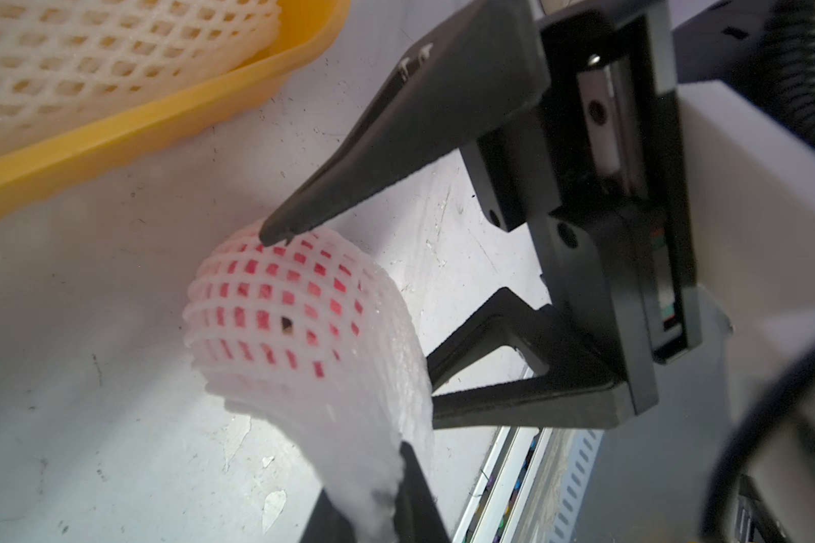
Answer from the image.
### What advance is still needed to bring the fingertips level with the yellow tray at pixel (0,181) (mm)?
Around 25 mm.

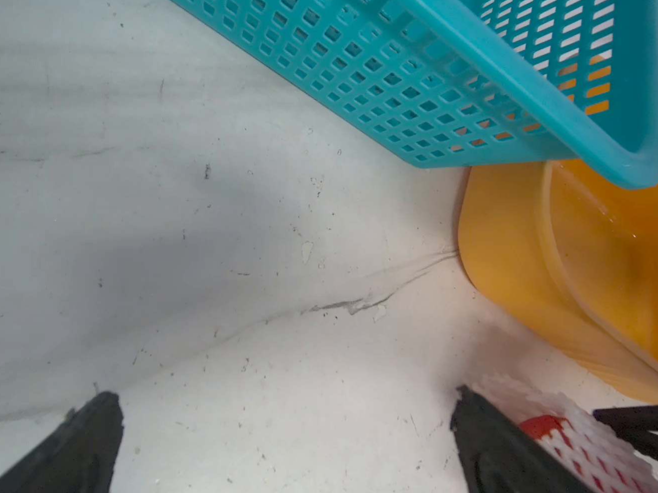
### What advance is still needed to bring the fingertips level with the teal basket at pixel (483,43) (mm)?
Around 51 mm.

